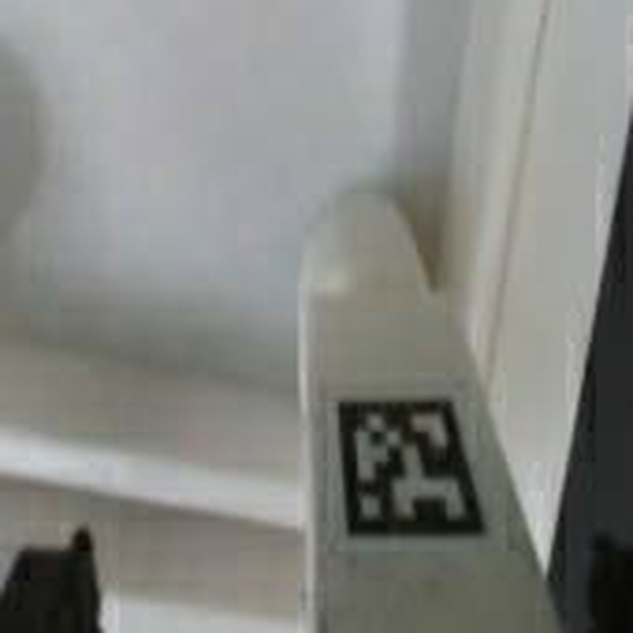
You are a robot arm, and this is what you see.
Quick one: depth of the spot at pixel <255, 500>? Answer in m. ~0.146 m
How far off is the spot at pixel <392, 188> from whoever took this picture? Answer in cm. ~15.4 cm
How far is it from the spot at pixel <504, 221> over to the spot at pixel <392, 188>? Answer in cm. ~3.4 cm
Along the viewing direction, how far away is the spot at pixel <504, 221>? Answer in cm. ~12.9 cm
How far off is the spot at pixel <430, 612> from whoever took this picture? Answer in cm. ~7.8 cm
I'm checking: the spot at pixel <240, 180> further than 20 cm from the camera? nope
